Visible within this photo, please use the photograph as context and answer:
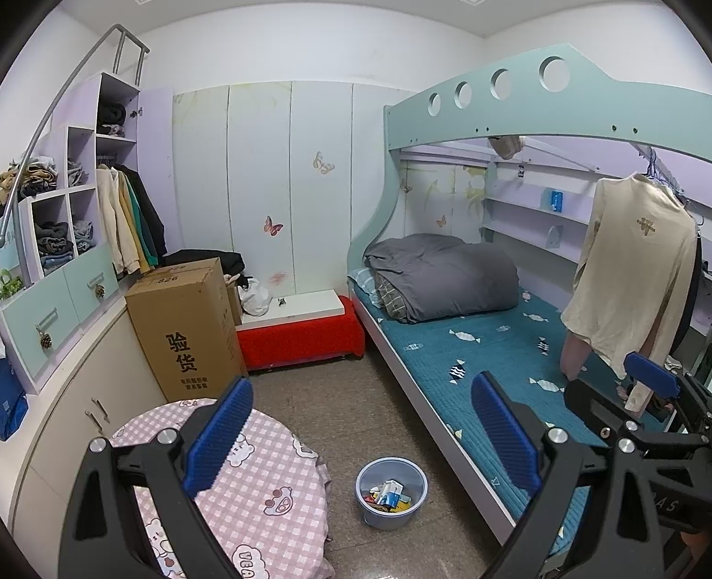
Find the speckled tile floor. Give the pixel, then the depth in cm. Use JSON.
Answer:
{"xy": [340, 413], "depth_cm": 141.7}

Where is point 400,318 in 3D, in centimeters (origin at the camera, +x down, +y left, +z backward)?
(14.6, -22.8, -143.3)

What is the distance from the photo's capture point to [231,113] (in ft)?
4.449

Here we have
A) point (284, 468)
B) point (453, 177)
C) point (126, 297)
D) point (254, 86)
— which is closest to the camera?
point (284, 468)

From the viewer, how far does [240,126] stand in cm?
141.0

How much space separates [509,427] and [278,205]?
178.6 centimetres

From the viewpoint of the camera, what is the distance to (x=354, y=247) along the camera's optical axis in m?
1.906

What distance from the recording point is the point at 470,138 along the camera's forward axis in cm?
91.6

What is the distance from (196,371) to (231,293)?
493 millimetres

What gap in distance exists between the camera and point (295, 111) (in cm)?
146.8

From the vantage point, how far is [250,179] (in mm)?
1560

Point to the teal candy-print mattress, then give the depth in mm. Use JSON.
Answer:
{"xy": [449, 354], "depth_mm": 1199}

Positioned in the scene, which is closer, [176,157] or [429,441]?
[429,441]

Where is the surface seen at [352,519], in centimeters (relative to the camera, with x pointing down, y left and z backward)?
(91.3, 1.7, -84.0)

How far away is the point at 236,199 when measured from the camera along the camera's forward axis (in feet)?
5.190

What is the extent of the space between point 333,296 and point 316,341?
1.132 ft

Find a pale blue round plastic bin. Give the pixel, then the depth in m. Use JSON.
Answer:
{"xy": [392, 518], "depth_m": 0.703}

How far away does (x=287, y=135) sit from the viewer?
1519mm

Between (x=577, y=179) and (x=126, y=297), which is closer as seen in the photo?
(x=126, y=297)

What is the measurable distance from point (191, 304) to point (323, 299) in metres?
0.932
